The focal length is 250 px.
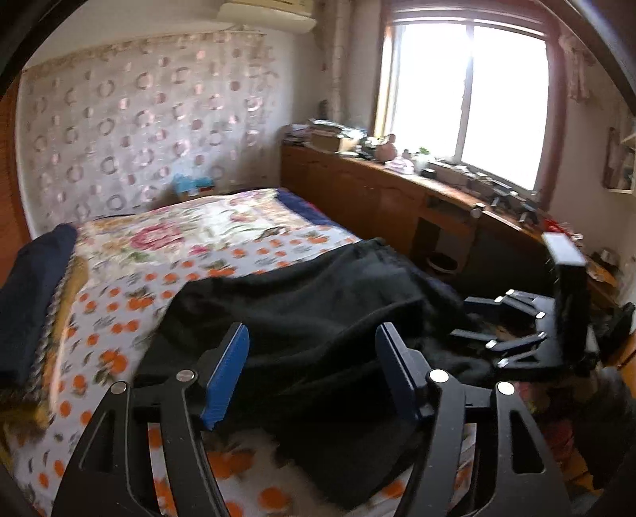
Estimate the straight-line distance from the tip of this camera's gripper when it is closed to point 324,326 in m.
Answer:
0.148

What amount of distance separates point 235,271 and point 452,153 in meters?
1.766

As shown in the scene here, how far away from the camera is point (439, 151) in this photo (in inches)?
59.15

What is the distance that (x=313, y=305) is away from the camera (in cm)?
31.2

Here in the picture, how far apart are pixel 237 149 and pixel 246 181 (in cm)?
31.7

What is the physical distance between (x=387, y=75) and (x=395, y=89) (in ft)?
0.449

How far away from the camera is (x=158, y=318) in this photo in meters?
0.271

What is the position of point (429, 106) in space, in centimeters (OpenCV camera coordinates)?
(89.3, -121.7, 140.5)

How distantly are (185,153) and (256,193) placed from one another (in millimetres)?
826

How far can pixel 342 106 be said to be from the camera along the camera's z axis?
1.844 m

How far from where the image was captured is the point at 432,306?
0.320 m

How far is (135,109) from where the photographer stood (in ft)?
3.804

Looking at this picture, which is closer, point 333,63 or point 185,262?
point 185,262

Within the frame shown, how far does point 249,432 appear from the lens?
177 mm

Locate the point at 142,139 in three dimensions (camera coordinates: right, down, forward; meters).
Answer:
(-1.275, -0.963, 1.334)

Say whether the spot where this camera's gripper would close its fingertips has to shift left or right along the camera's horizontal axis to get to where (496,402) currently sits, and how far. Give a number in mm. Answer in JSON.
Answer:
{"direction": "right", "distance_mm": 60}

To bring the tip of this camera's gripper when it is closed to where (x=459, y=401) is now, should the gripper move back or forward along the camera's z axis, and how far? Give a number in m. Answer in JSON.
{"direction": "back", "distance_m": 0.073}

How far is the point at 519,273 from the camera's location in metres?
0.553

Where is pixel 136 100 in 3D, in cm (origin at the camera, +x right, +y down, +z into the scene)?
(-128.2, -121.5, 112.2)

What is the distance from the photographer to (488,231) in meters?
0.609

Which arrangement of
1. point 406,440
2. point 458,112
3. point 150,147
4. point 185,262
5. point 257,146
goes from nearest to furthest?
point 406,440 < point 185,262 < point 458,112 < point 150,147 < point 257,146

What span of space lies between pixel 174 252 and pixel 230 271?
0.644 meters

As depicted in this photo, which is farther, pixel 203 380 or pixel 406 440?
pixel 406 440

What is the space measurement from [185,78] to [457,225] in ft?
6.993

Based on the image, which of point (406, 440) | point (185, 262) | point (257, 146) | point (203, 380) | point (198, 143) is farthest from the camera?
point (257, 146)

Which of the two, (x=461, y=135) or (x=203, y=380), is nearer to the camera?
(x=203, y=380)

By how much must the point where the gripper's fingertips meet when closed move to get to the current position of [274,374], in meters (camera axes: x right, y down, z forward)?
(-0.034, 0.062, 0.074)
